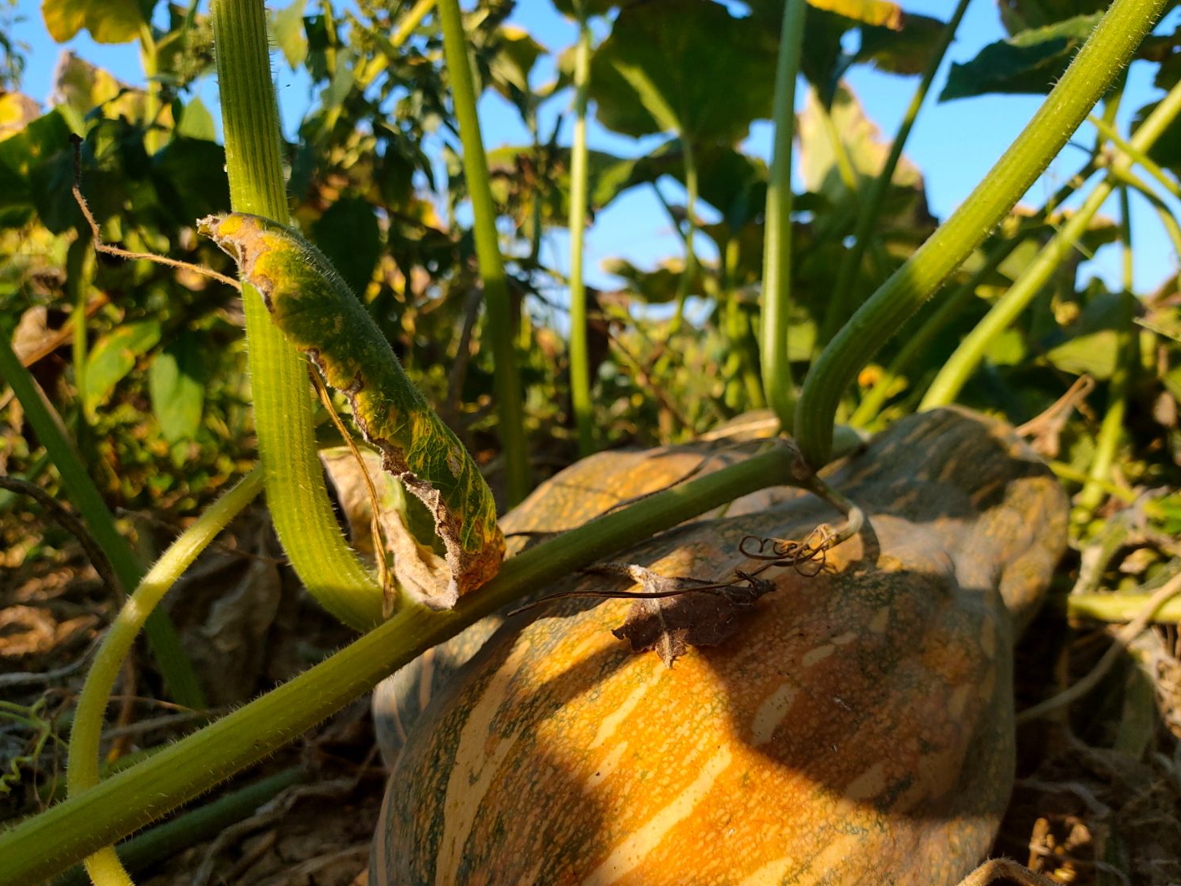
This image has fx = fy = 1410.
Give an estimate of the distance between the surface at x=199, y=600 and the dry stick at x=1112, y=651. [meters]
About 0.358 m, straight-line.
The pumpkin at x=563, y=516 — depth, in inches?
Its depth is about 20.0 in.
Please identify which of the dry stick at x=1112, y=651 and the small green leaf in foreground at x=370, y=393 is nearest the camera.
The small green leaf in foreground is closest.
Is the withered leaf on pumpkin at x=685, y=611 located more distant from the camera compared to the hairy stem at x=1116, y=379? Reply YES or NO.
NO
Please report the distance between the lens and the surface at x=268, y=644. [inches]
The surface at x=268, y=644 sits about 22.2 in away.
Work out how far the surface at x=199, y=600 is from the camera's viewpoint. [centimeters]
Roughly 55.7 cm.
